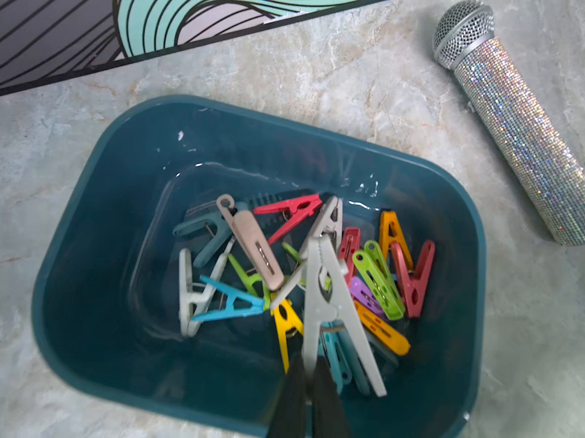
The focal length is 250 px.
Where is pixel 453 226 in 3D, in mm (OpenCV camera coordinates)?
(112, 5, 165)

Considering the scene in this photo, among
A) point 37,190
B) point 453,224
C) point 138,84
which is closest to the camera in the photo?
point 453,224

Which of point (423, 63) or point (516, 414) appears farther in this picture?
point (423, 63)

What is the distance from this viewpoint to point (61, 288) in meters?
0.14

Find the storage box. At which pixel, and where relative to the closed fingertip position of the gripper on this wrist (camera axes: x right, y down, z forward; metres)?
(83, 303), offset (-0.129, -0.004, 0.058)

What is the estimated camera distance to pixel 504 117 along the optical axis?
8.41 inches

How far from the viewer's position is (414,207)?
192 millimetres

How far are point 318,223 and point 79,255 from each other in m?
0.15

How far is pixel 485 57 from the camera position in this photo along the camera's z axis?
0.21 m

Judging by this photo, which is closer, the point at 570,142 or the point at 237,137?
the point at 237,137

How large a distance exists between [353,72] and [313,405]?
10.42 inches

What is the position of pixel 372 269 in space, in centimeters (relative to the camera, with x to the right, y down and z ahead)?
(5.9, 3.5, 17.7)

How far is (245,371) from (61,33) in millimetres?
304

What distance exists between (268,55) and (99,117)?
16.4 centimetres

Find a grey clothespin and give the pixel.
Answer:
(323, 307)

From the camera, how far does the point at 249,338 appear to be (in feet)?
0.61

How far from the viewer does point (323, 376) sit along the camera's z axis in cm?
7.9

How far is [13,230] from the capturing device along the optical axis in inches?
7.98

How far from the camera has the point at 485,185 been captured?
224mm
